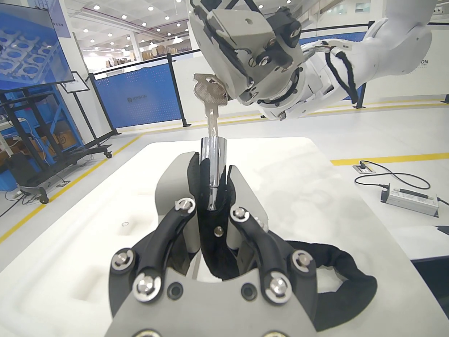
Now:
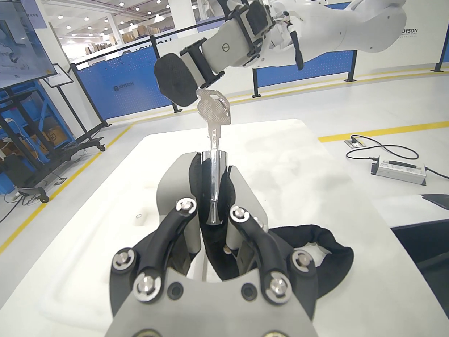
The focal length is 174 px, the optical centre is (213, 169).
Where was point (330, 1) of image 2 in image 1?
[343, 30]
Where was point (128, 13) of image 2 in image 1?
[149, 33]
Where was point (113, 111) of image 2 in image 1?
[124, 120]
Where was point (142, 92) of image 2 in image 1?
[154, 106]
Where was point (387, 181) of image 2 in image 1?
[397, 210]
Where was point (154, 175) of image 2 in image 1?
[150, 182]
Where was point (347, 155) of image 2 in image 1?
[356, 181]
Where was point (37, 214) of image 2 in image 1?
[35, 215]
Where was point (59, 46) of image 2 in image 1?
[81, 57]
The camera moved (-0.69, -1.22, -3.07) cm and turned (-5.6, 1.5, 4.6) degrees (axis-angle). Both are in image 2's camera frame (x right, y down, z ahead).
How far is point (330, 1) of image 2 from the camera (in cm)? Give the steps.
Same point in image 1: (343, 30)
Lens distortion: too large to triangulate
Estimated depth ≈ 202.9 cm
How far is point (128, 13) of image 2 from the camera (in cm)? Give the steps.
Same point in image 1: (149, 33)
Lens distortion: too large to triangulate
Estimated depth ≈ 447.8 cm
